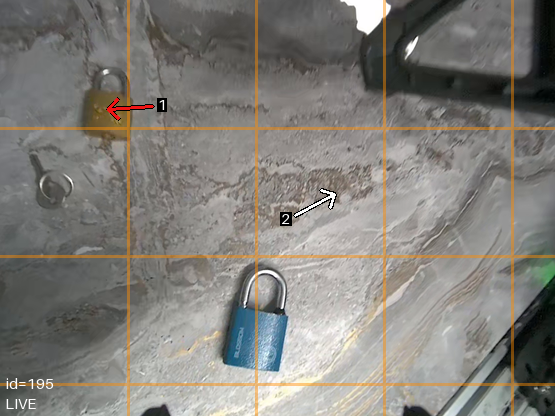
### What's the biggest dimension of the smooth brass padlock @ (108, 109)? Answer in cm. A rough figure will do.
5cm

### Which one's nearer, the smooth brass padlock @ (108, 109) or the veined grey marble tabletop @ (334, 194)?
The smooth brass padlock

